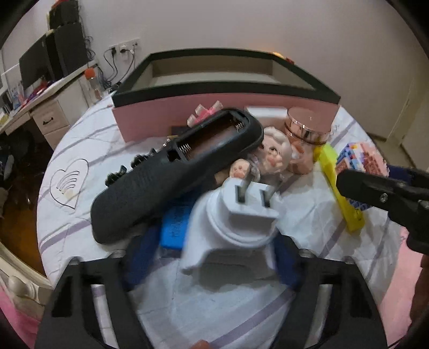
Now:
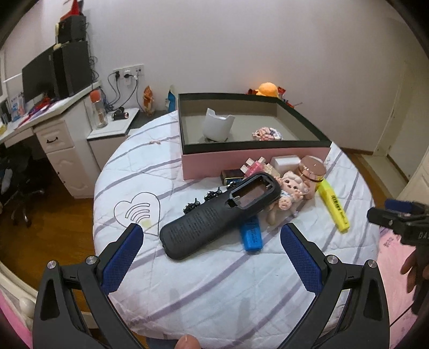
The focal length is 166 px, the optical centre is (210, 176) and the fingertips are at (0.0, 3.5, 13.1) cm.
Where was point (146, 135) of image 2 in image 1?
[109, 100]
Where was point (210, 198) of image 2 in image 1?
[138, 163]
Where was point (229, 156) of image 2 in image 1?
[180, 105]
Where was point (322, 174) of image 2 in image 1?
[320, 131]
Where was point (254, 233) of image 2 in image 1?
[178, 223]
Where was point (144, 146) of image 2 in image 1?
[101, 111]
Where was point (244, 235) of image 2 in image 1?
[163, 225]
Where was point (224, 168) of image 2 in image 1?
[174, 123]
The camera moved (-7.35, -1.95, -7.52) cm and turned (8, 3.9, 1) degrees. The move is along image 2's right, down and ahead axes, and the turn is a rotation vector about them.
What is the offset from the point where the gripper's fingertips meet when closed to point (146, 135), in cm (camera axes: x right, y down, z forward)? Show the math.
Match in image 1: (109, 100)
Lens distortion: too large to triangulate
Depth by eye ≈ 32.4 cm
Right of the camera ≈ -13.4 cm
Down from the camera ≈ -8.6 cm
From the fingertips = (right, down, depth) - fingertips = (-13.4, -8.6, 32.4) - (0.0, 3.5, 13.1) = (-13.4, -12.1, 19.3) cm
Between the fingers? no
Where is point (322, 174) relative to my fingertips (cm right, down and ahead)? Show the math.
Match in image 1: (320, 131)
Lens distortion: too large to triangulate
Depth by eye ≈ 19.9 cm
Right of the camera ≈ 16.1 cm
Down from the camera ≈ -0.4 cm
From the fingertips = (right, down, depth) - fingertips = (16.1, -0.4, 19.9) - (0.0, 3.5, 13.1) = (16.1, -3.9, 6.8) cm
Between the fingers? no
